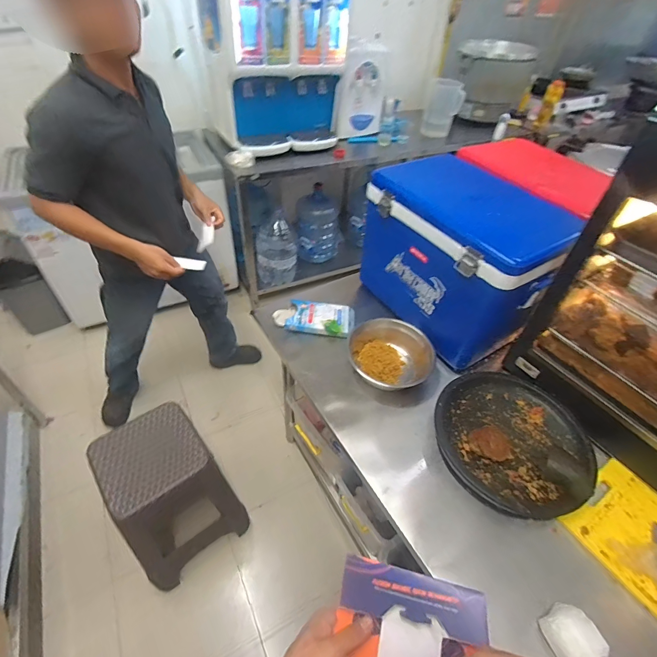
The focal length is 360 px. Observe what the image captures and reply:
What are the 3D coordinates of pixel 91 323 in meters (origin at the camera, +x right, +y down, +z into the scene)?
(-1.271, -0.025, 1.945)

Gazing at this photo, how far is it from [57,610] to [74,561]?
0.139 m

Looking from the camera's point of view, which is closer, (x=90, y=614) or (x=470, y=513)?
(x=470, y=513)

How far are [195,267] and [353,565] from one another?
0.992m

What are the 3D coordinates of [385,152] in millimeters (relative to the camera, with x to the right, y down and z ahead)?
(331, -1025, 2110)

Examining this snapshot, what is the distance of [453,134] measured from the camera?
2238 mm

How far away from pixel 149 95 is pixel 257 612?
5.430 ft

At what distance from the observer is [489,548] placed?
2.341 ft

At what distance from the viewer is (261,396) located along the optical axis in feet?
6.165

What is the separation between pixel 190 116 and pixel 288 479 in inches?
79.25

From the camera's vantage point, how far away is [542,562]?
0.695 metres

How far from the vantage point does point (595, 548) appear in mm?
712

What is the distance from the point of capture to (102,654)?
1128 mm

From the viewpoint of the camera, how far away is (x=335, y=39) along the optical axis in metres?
1.582

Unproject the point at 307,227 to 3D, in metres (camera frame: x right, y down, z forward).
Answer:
(-0.128, -0.628, 2.251)

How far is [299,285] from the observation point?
2429 mm

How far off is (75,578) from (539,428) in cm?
157.9

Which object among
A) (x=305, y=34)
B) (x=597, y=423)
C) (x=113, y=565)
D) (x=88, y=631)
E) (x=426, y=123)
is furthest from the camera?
(x=426, y=123)

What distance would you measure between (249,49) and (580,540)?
6.183ft

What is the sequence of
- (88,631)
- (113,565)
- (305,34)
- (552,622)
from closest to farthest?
(552,622) → (88,631) → (113,565) → (305,34)

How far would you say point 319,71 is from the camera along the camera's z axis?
164.4 centimetres

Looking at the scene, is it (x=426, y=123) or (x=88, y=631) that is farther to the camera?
(x=426, y=123)

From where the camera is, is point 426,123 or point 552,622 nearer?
point 552,622
